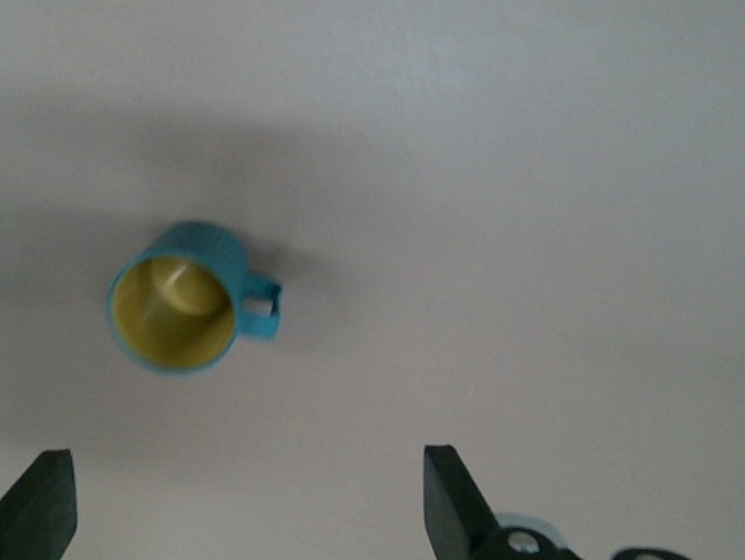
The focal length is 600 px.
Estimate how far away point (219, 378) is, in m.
0.48
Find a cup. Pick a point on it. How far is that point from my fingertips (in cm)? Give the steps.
Where the fingertips would meet: pixel (249, 457), depth: about 16.4 cm
Cup: pixel (175, 316), depth: about 44.7 cm
Forward = object depth - fingertip depth = 44.7 - 16.4 = 28.3 cm
Right of the fingertips: about -7.5 cm
Down from the fingertips: about -0.3 cm
Total distance = sqrt(forward^2 + right^2 + down^2) = sqrt(28.3^2 + (-7.5)^2 + (-0.3)^2) = 29.3 cm
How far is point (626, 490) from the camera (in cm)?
48.4
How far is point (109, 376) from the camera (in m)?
0.48
